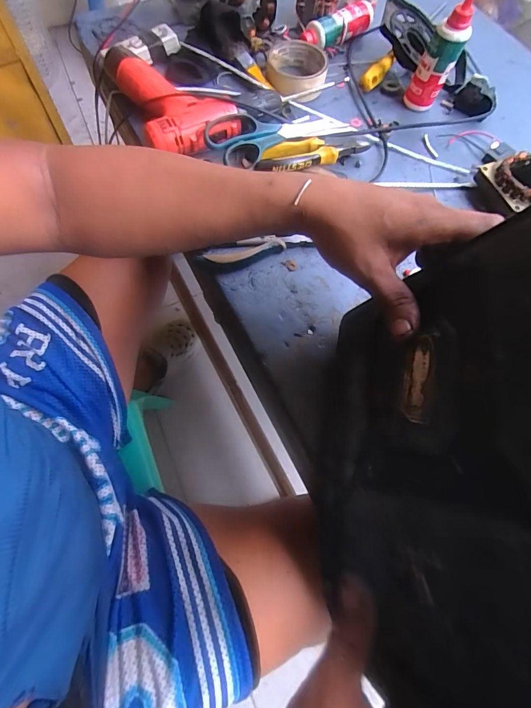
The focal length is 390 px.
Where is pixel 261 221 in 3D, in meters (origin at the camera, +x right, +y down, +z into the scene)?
(-0.004, -0.107, 0.293)

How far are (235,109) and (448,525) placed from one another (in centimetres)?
45.7

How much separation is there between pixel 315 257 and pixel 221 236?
15.7 cm

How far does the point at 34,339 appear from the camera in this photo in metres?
0.472

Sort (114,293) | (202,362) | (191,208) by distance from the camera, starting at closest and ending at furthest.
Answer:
(191,208)
(114,293)
(202,362)

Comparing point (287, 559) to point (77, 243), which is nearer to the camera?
point (77, 243)

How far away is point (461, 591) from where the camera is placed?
0.208 meters

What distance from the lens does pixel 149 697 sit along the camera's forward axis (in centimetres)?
39.9

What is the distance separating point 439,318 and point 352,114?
423 mm

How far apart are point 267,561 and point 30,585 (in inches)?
9.14

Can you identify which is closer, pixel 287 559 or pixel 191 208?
pixel 191 208

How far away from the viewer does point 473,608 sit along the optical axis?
20.1 centimetres

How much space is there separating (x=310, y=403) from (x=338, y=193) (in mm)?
200

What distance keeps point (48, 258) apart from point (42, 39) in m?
0.938

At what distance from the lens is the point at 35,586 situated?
1.026 feet

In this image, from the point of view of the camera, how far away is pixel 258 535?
18.57 inches

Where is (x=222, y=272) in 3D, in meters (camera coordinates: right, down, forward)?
(-0.048, -0.095, 0.419)

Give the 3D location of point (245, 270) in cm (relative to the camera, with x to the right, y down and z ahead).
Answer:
(-2.3, -9.8, 42.2)

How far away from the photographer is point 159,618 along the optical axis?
41.4 cm

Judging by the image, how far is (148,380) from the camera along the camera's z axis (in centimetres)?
91.2

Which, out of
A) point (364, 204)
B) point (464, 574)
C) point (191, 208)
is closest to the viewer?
point (464, 574)

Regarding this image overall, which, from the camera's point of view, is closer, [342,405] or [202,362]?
[342,405]

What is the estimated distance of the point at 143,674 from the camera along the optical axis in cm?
39.7
